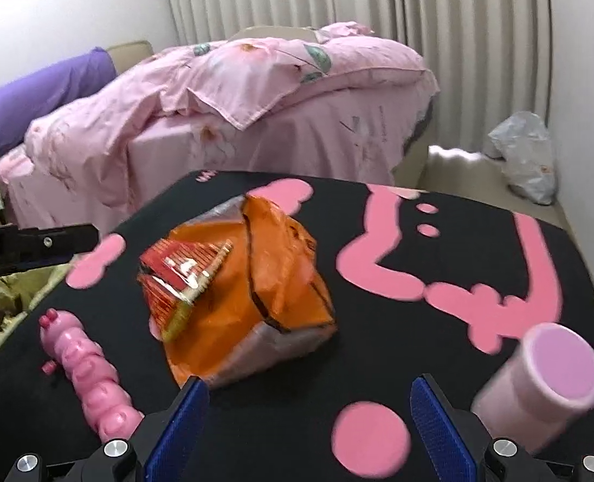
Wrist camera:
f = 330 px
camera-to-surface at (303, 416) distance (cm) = 16.9
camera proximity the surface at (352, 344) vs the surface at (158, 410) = surface at (158, 410)
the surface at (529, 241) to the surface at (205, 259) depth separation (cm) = 7.5
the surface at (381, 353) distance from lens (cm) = 20.1
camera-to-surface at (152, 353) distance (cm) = 21.2
